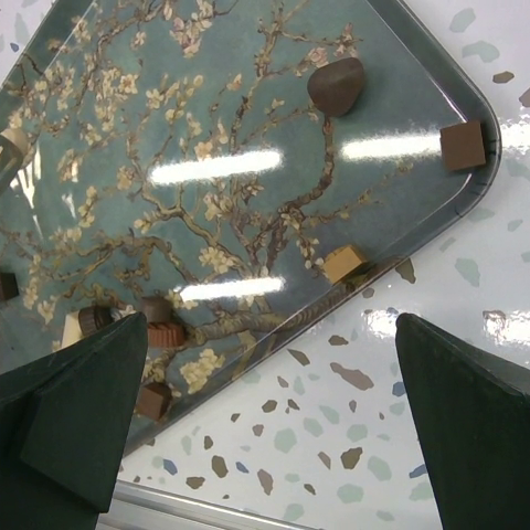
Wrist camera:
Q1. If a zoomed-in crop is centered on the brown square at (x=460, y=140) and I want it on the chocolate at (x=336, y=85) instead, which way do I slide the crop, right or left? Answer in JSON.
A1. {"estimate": "left"}

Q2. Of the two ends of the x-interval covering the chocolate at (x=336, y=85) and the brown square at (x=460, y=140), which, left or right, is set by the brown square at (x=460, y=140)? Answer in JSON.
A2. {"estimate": "right"}

